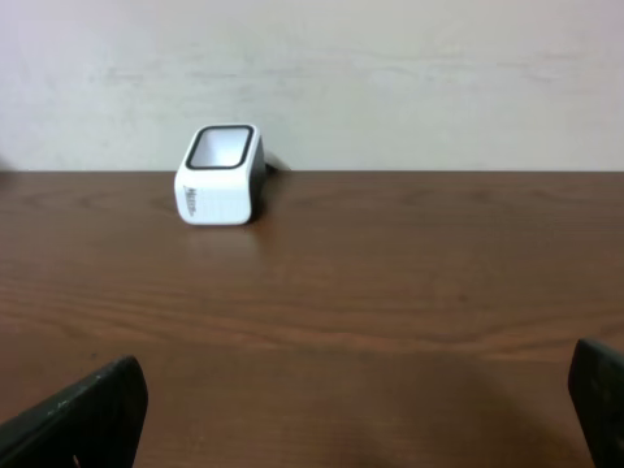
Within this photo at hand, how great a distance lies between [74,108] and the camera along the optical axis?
2.098 ft

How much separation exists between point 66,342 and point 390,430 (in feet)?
0.90

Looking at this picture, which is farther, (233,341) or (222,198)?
(222,198)

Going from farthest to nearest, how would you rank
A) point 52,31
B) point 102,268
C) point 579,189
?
point 52,31
point 579,189
point 102,268

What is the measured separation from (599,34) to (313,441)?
1.735ft

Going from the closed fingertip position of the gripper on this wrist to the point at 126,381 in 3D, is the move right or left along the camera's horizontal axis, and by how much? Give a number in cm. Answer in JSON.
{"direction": "left", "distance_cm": 4.6}

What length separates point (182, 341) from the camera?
1.150ft

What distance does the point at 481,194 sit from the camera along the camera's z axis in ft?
1.70

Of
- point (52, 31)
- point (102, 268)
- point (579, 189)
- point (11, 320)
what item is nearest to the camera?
point (11, 320)

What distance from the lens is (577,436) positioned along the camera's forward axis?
0.794 ft

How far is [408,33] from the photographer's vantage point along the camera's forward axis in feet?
1.64

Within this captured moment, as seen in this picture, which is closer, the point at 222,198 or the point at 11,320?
the point at 11,320

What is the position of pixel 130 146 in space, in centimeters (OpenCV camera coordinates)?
(-27.0, -13.2, 65.5)

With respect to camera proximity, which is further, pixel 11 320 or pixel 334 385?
pixel 11 320

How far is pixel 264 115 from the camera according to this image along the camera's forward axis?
58.8 centimetres

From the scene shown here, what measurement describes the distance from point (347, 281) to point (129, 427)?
31.1cm

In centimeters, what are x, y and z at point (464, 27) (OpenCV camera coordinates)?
(18.2, -24.5, 48.3)

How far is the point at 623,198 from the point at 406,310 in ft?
1.10

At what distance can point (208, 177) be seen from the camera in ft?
1.56

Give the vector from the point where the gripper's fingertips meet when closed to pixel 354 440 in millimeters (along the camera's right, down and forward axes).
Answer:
(19, 93, 165)

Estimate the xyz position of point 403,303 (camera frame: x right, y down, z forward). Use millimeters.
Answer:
(80, 60, 359)

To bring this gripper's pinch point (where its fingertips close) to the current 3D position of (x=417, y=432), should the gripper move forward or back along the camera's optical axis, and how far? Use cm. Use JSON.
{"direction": "forward", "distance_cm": 16.4}

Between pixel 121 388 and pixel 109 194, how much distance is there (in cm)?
58.7

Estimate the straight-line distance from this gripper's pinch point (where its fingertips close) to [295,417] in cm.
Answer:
20.4

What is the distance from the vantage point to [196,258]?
0.45 metres

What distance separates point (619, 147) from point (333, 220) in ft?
1.28

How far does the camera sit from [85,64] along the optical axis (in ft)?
1.97
